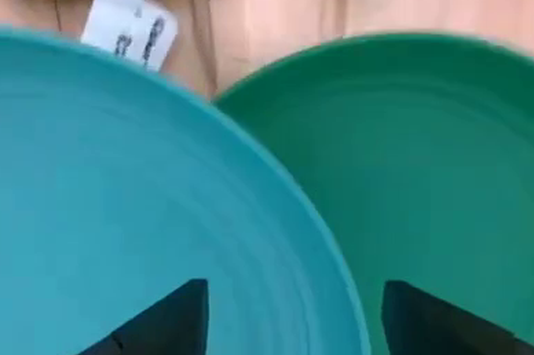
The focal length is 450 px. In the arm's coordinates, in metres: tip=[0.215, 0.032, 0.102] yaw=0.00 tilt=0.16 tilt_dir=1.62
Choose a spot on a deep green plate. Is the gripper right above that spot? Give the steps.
Deep green plate: at (503, 175)
Where the gripper would land: (280, 210)
Error right in the image ≈ 0.109 m
Error up in the image ≈ 0.018 m
Image right, in the arm's axes = (cos(yaw), sin(yaw)) = (cos(0.00), sin(0.00)) = (1.000, 0.000)
Image up, in the arm's axes = (-sin(yaw), cos(yaw)) = (0.000, 1.000)
Move = error right × image right + error up × image up = 0.109 × (1.000, 0.000) + 0.018 × (0.000, 1.000) = (0.109, 0.018) m
Goal = tip + move = (0.215, 0.032) + (0.109, 0.018) = (0.324, 0.050) m
Length of the move = √(0.109² + 0.018²) = 0.110 m
Lined up (within 0.02 m)? 0.110 ≥ 0.02, so no
